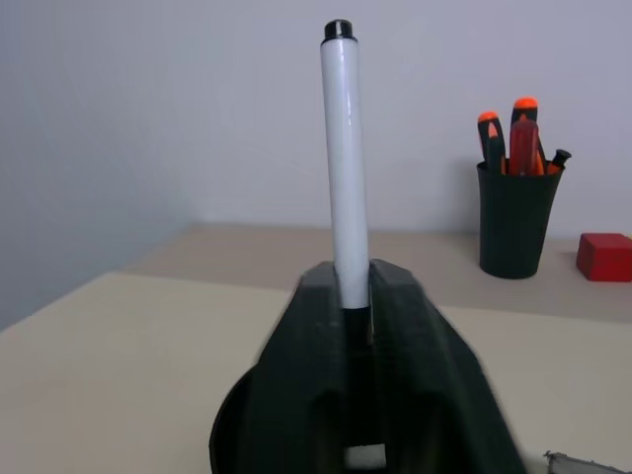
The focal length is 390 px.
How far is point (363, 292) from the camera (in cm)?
8.9
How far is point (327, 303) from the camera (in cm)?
7.3
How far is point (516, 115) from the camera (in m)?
0.401
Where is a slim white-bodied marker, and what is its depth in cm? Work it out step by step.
Position in the image: (339, 48)
Edges: (337, 20), (352, 308)
Apparent span = √((352 − 337)² + (308 − 20)²) = 288 px
True span ≈ 6.6 cm
Distance = focal length × true span / apparent span = 390 × 6.6 / 288 = 8.9 cm
